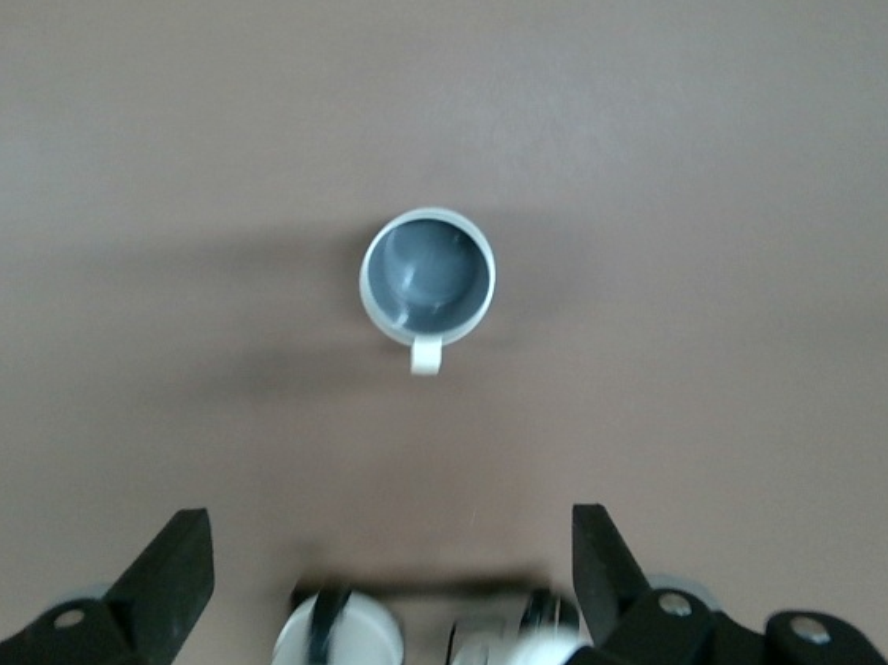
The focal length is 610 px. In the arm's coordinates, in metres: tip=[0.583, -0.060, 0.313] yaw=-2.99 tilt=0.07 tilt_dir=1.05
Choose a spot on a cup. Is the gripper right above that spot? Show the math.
Cup: at (426, 279)
Going straight down, the gripper lands at: (430, 308)
Error right in the picture ≈ -0.004 m
Error up in the picture ≈ 0.019 m
Picture right, in the arm's axes = (cos(yaw), sin(yaw)) = (cos(-2.99), sin(-2.99)) = (-0.989, -0.151)
Picture up, in the arm's axes = (-sin(yaw), cos(yaw)) = (0.151, -0.989)
Move = error right · picture right + error up · picture up = -0.004 · (-0.989, -0.151) + 0.019 · (0.151, -0.989) = (0.007, -0.018) m
New position = tip + move = (0.583, -0.060) + (0.007, -0.018) = (0.590, -0.078) m
Distance to move = √(0.007² + (-0.018)²) = 0.019 m
Lined up (within 0.02 m)? 0.019 < 0.02, so yes
